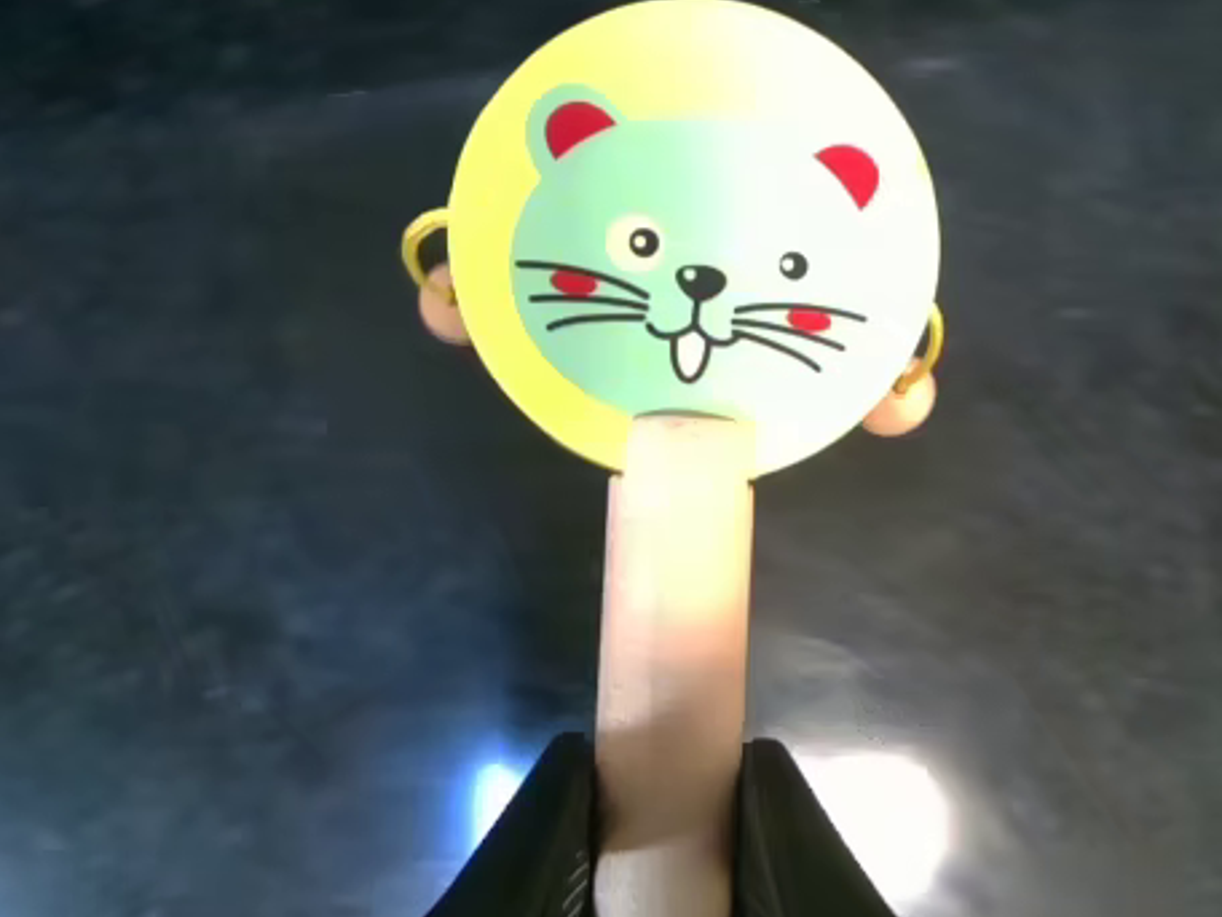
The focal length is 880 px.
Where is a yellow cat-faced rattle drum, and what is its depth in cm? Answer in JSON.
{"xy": [690, 218], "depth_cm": 9.1}
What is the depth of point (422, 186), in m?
0.22
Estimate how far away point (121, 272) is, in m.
0.21
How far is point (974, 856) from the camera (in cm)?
21.4
